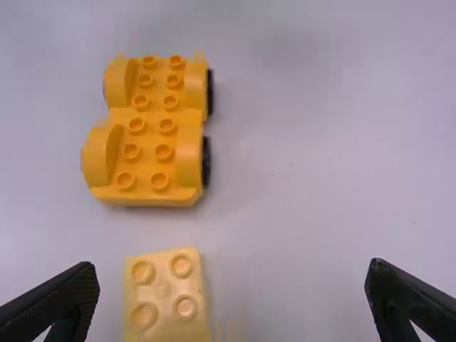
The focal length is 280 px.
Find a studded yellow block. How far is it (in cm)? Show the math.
Location: (165, 306)
Edges: (124, 296), (204, 294)
Apparent size = √((204 − 124)² + (296 − 294)²) = 80 px
True size ≈ 3.3 cm
Depth = focal length × true size / apparent size = 280 × 3.3 / 80 = 11.6 cm
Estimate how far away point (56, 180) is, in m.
0.158
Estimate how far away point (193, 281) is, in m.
0.117
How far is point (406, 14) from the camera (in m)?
0.229
